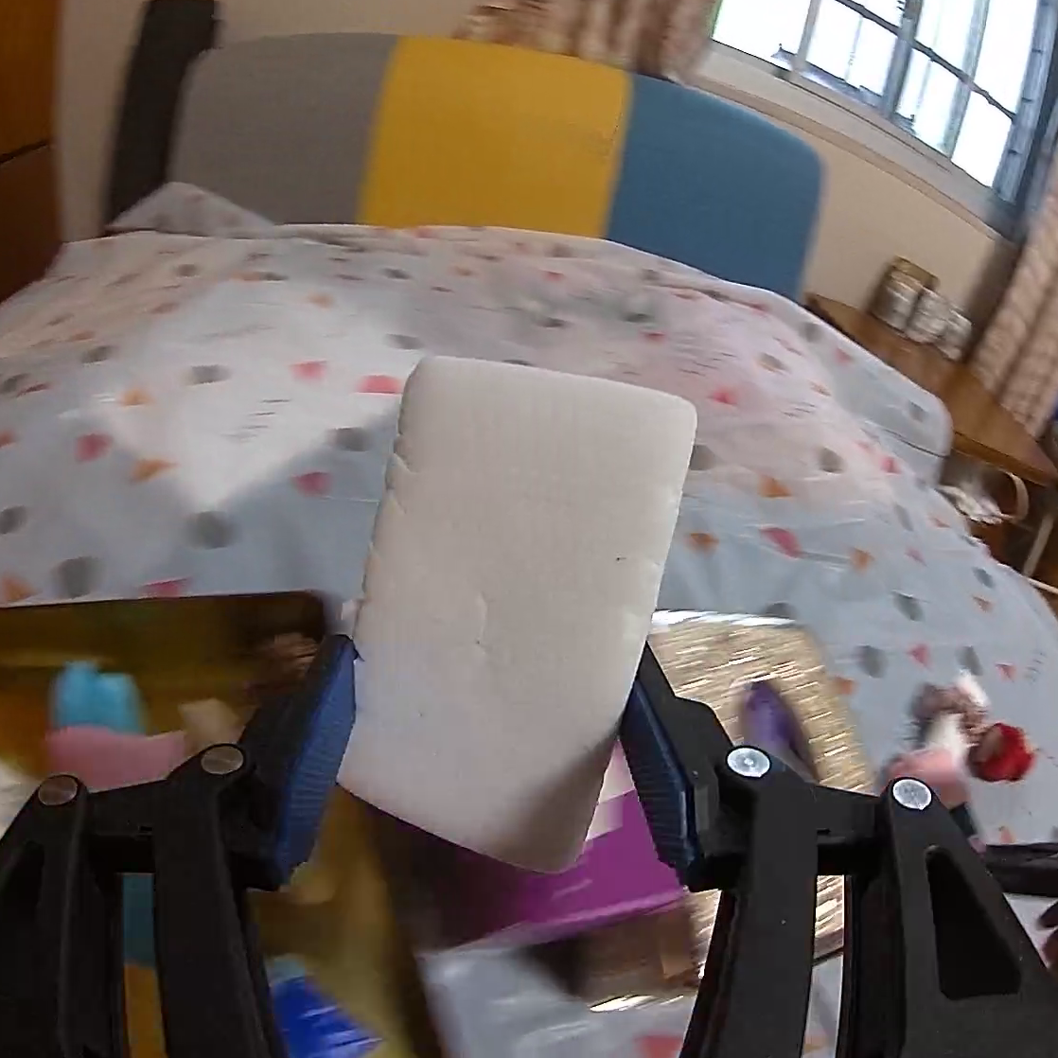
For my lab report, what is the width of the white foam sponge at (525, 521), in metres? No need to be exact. 0.06 metres
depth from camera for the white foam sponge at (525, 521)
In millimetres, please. 107 millimetres
